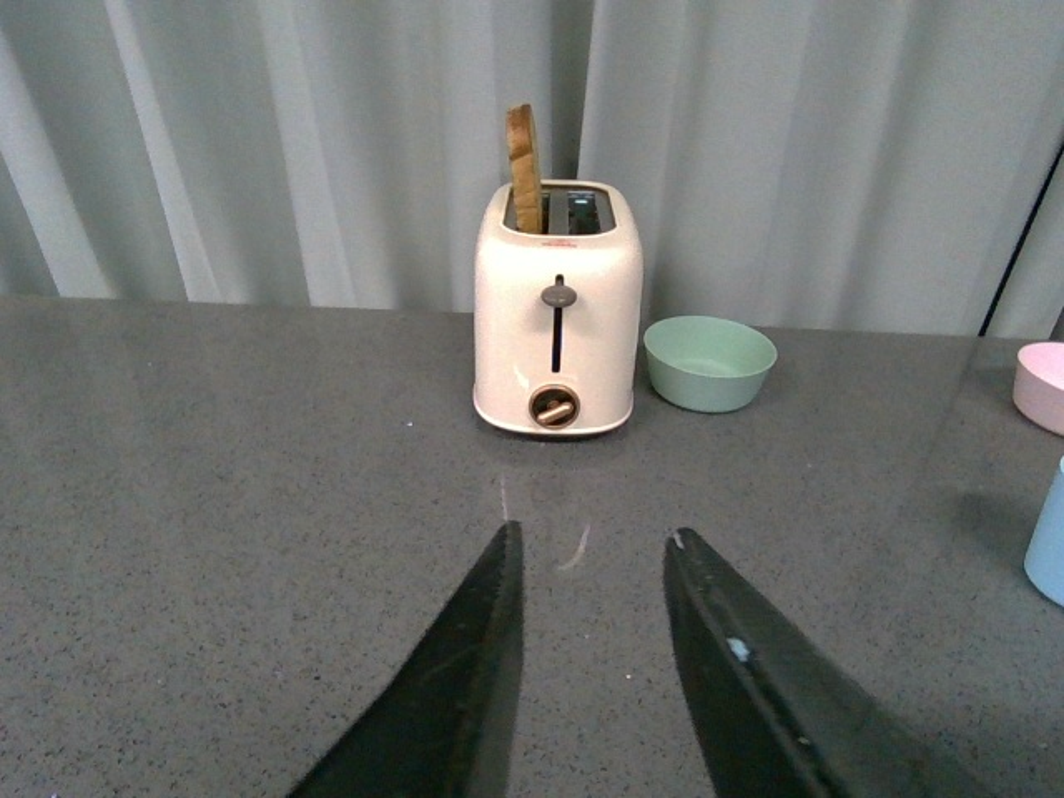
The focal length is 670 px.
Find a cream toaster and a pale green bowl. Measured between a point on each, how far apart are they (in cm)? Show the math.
Cream toaster: at (559, 291), depth ≈ 44.9 cm
Pale green bowl: at (725, 356), depth ≈ 66.1 cm
Offset in the image plane ≈ 17.7 cm
Depth offset = 66.1 − 44.9 = 21.2 cm
Straight-line distance = √(offset in the image plane² + depth offset²) = √(17.7² + 21.2²) = 27.6 cm
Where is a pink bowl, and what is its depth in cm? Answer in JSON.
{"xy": [1039, 373], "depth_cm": 62.1}
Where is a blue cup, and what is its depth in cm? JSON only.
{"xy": [1043, 564], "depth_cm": 41.5}
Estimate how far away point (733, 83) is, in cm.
61.8
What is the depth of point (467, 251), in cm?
71.7
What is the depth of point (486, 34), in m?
0.584
